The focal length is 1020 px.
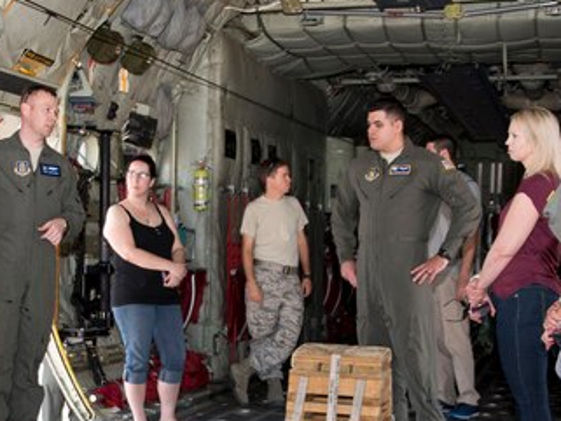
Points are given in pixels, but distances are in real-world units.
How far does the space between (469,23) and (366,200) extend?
4.43 m

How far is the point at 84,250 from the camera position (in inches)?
333

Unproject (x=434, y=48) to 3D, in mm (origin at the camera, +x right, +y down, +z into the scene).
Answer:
(1637, -1754, 11670)

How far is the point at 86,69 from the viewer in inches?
332

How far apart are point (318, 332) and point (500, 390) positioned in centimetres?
351

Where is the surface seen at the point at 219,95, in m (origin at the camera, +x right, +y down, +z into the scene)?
(-0.64, -1.19, 10.76)

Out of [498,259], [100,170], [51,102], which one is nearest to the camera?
[498,259]

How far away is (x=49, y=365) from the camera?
739 centimetres

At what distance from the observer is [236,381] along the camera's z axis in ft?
30.1

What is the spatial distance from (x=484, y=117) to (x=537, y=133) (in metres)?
11.3

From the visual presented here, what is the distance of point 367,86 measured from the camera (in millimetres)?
15219

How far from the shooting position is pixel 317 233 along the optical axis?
48.0 ft

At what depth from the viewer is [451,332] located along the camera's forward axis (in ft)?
29.1

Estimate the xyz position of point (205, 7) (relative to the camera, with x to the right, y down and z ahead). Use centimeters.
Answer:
(-74, -197, 1013)

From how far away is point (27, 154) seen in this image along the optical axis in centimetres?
644

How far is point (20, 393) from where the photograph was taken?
21.0ft

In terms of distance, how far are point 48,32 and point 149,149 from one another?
259cm

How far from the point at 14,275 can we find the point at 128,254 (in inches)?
41.1

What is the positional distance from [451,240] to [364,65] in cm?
645

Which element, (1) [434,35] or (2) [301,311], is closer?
(2) [301,311]

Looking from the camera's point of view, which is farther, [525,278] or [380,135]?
[380,135]

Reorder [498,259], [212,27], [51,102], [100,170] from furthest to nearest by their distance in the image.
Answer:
[212,27], [100,170], [51,102], [498,259]
